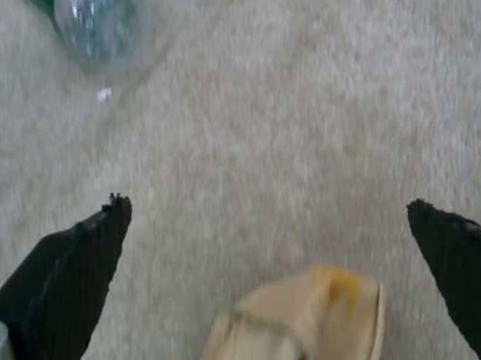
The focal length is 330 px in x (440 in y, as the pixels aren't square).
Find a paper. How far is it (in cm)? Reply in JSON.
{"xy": [298, 350], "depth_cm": 12.6}
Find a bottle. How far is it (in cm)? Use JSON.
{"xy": [77, 4], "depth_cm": 20.9}
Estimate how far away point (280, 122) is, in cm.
23.0
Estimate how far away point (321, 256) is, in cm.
20.0
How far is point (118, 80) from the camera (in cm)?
25.1
